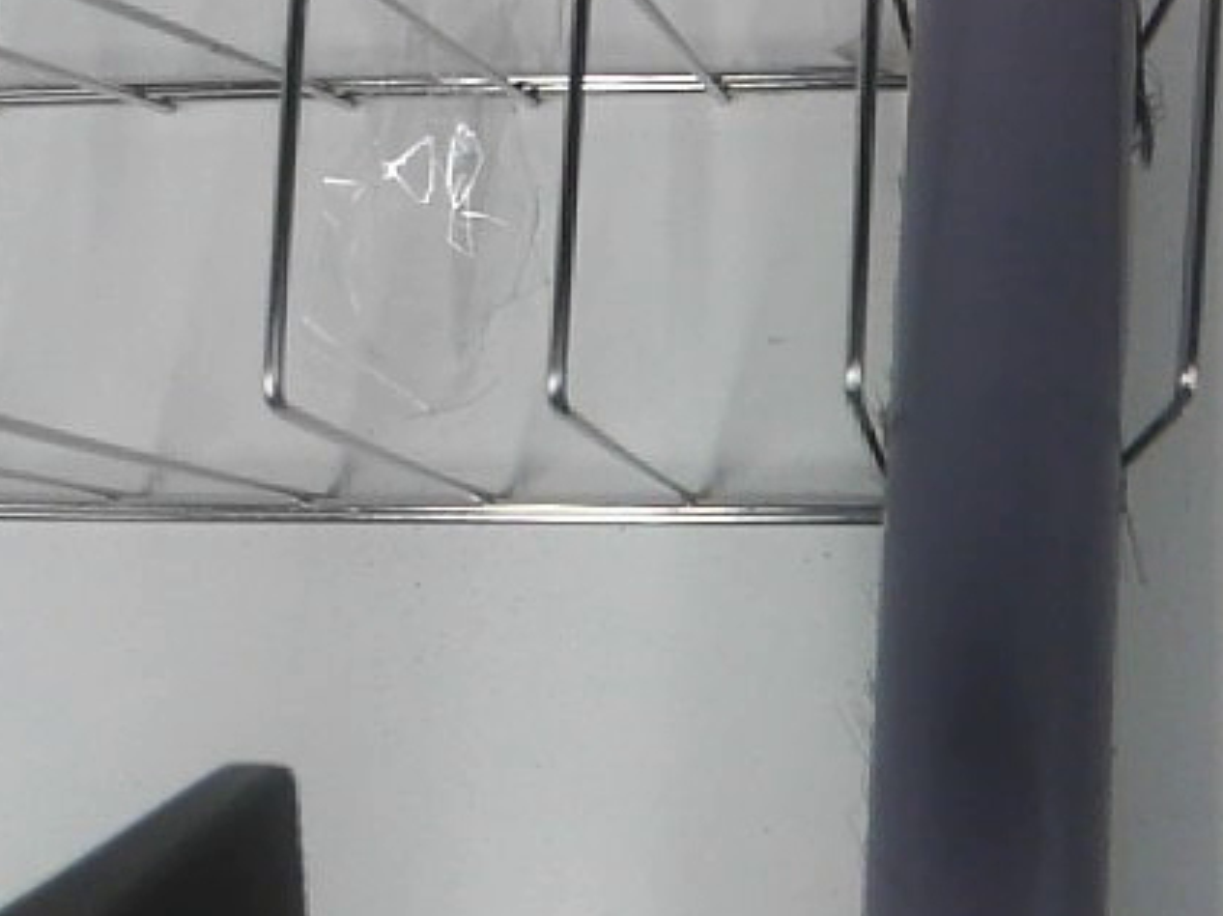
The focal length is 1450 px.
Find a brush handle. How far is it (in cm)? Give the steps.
Pixel: (1004, 421)
Endpoints: (884, 544), (1116, 551)
Size in pixels = √((1116 − 884)² + (551 − 544)²) = 232 px
True size ≈ 2.7 cm
Depth = focal length × true size / size in pixels = 1450 × 2.7 / 232 = 16.9 cm
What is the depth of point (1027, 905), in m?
0.155
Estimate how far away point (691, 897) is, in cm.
26.8
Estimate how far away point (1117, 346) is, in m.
0.167
